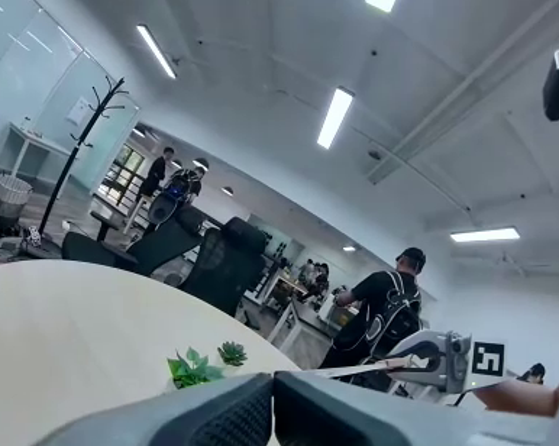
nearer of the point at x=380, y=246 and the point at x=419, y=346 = point at x=419, y=346
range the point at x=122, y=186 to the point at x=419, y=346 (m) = 5.8
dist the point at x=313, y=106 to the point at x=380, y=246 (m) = 2.9
